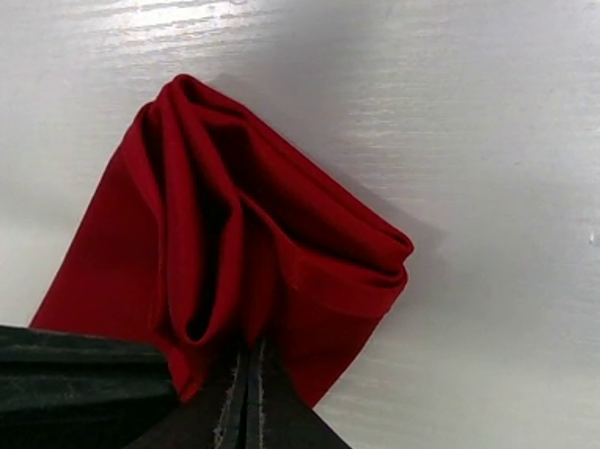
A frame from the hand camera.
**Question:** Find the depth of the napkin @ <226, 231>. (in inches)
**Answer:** 5.7

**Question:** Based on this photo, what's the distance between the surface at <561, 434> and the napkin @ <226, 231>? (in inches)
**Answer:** 4.1

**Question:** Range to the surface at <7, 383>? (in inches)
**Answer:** 3.6

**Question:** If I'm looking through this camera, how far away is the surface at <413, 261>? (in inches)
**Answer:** 6.4

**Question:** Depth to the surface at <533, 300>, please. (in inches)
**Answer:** 6.1

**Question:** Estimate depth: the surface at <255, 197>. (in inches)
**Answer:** 6.2

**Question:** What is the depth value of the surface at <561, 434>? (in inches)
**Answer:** 6.4

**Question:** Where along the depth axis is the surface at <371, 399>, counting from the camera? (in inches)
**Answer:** 7.0

